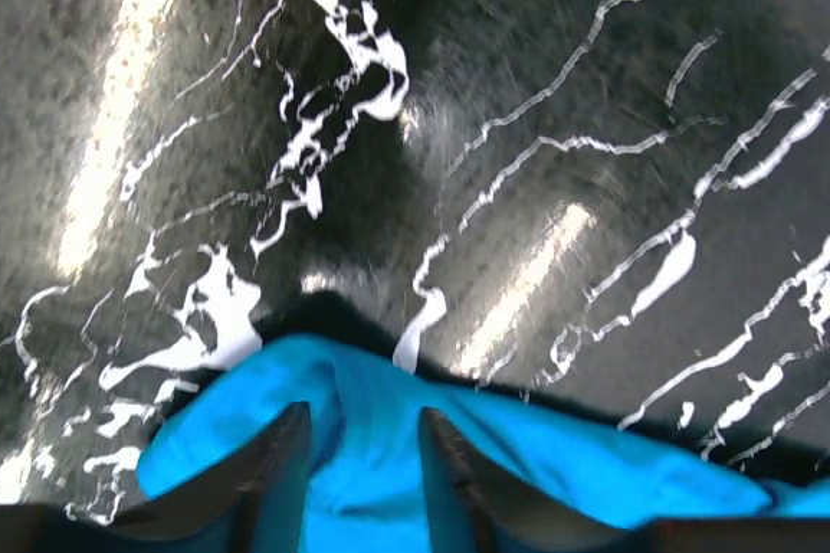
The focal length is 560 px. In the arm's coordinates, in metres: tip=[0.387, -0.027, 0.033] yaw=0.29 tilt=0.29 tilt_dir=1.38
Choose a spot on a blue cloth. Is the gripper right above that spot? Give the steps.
Blue cloth: at (361, 429)
Where the gripper would land: (364, 421)
Error right in the image ~ -0.001 m
Error up in the image ~ -0.003 m
Image right, in the arm's axes = (cos(yaw), sin(yaw)) = (cos(0.29), sin(0.29)) = (0.958, 0.286)
Image up, in the arm's axes = (-sin(yaw), cos(yaw)) = (-0.286, 0.958)
Move = error right * image right + error up * image up = -0.001 * (0.958, 0.286) + (-0.003) * (-0.286, 0.958) = (0.000, -0.003) m
Goal = tip + move = (0.387, -0.027) + (0.000, -0.003) = (0.387, -0.030) m
Distance to move = sqrt(0.000**2 + (-0.003)**2) = 0.003 m
Lined up (within 0.02 m)? 0.003 < 0.02, so yes
